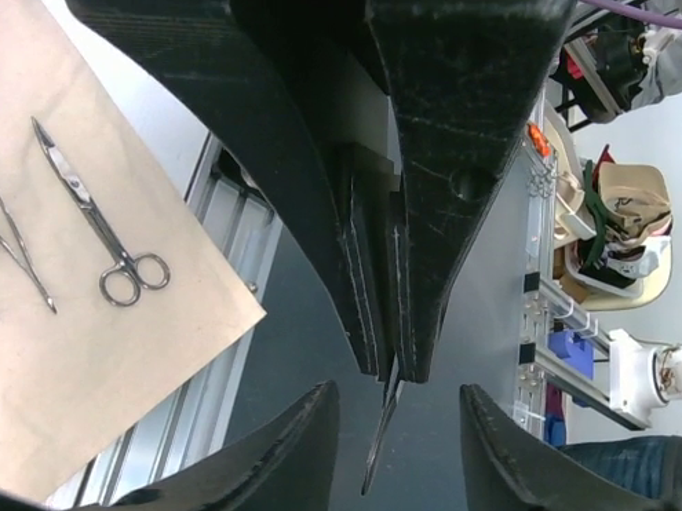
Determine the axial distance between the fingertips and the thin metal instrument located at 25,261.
Around 168mm
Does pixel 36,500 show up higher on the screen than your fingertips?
No
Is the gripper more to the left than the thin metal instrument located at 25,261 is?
No
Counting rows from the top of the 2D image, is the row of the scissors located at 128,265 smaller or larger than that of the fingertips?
Smaller
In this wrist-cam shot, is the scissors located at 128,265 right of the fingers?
No
